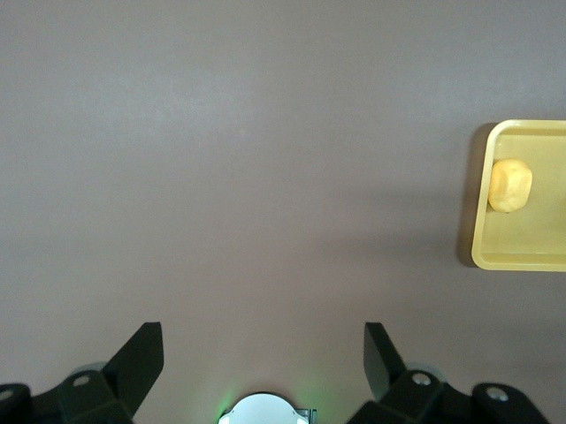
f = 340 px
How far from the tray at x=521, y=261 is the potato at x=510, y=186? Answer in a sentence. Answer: The tray lies at a distance from the potato of about 14.6 centimetres.
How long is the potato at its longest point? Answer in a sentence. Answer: A ruler laid along the potato would read about 8.7 centimetres.
